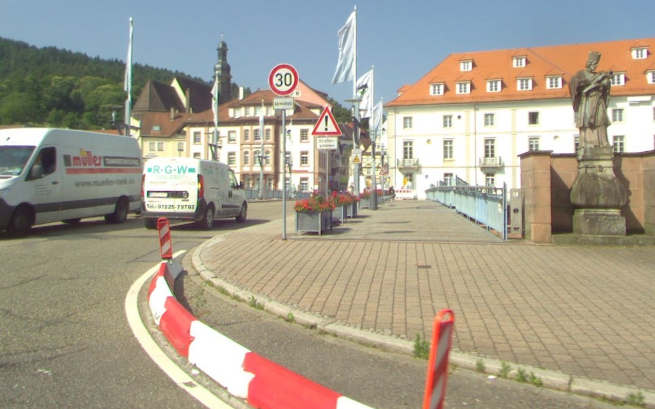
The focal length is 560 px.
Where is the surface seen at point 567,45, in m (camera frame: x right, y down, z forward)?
(28.12, -18.05, 65.46)

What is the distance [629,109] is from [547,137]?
818cm

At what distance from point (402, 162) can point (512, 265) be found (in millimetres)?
56851

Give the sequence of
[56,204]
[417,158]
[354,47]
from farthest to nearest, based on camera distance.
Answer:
1. [417,158]
2. [354,47]
3. [56,204]

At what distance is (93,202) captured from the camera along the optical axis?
15.2 m

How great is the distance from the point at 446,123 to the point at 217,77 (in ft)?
108

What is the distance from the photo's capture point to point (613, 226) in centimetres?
1014

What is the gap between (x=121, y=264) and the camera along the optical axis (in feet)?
28.6

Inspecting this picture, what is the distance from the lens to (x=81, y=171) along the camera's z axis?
14589mm

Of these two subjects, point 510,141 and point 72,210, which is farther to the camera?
point 510,141

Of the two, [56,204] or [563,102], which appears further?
[563,102]

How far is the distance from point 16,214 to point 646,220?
511 inches

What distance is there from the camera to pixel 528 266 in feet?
27.2

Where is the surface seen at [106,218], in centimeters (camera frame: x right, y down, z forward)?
(-729, 44, 1829)

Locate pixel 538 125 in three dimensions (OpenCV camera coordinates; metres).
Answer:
(22.46, -8.13, 59.97)

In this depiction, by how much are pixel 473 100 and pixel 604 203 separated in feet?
176

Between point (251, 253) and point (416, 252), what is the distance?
2703 mm

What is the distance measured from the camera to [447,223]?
15736 millimetres

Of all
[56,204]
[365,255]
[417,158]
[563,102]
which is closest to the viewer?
[365,255]

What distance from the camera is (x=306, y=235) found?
1160 centimetres

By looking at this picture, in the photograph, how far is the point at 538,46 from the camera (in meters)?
66.5

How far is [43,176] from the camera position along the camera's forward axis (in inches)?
515

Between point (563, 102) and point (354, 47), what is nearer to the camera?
point (354, 47)
